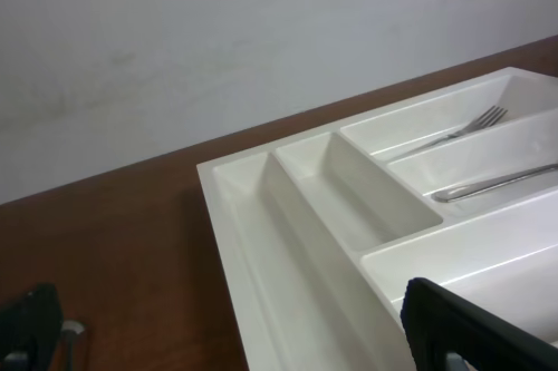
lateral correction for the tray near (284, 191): right
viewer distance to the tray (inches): 16.0
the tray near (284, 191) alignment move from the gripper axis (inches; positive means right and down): [2.2, 5.0]
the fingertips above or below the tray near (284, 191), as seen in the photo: below
